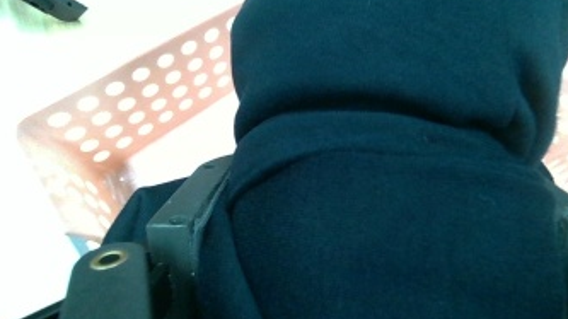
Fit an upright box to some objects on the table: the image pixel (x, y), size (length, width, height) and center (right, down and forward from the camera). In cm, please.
pink plastic basket: [82, 147]; [13.8, 5.1, 7.5]; [-8.3, -2.3, 23.4] cm

